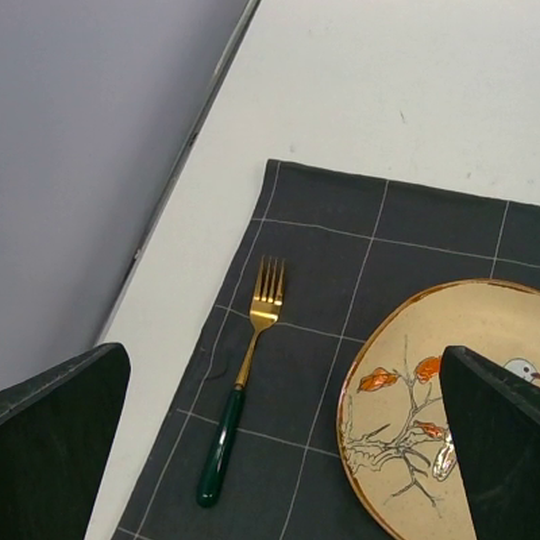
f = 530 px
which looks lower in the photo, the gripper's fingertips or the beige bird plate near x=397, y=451 the beige bird plate near x=397, y=451
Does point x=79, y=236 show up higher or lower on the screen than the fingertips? higher
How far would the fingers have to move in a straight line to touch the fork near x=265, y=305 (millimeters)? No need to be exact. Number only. 273
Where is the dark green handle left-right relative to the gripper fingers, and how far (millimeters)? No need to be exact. left 59
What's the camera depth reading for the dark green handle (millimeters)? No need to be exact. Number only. 367
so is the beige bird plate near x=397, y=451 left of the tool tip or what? no
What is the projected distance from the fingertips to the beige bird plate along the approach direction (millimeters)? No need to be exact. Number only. 62
